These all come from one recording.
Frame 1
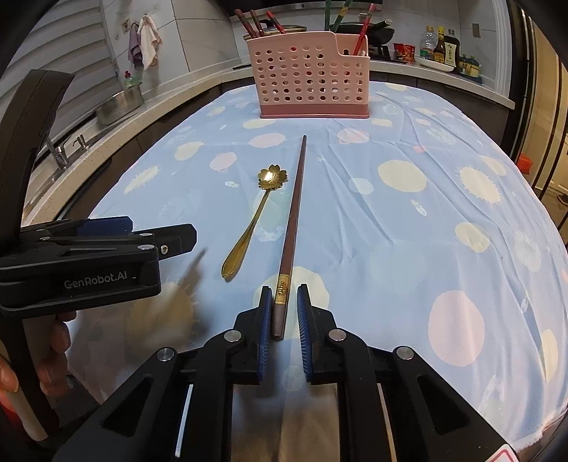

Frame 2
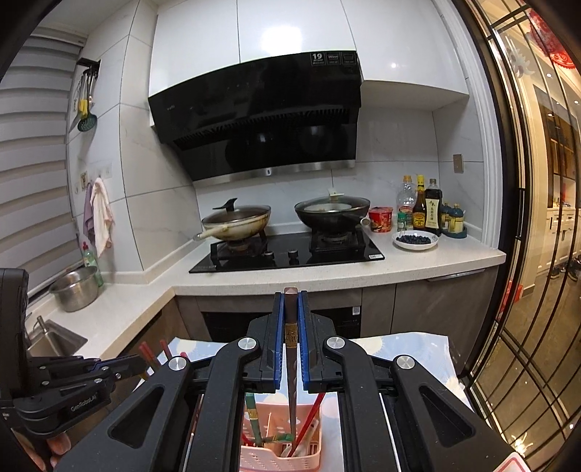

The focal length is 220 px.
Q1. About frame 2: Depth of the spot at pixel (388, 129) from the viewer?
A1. 104.4 cm.

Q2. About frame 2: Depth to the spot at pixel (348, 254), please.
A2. 83.2 cm.

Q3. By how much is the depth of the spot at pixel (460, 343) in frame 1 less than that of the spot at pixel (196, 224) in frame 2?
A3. 115.0 cm.

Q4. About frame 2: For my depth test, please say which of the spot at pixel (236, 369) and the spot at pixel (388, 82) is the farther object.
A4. The spot at pixel (388, 82).

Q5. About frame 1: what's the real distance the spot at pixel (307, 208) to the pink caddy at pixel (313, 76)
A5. 23.6 cm.

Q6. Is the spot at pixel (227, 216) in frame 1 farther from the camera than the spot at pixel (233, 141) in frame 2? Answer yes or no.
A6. No.

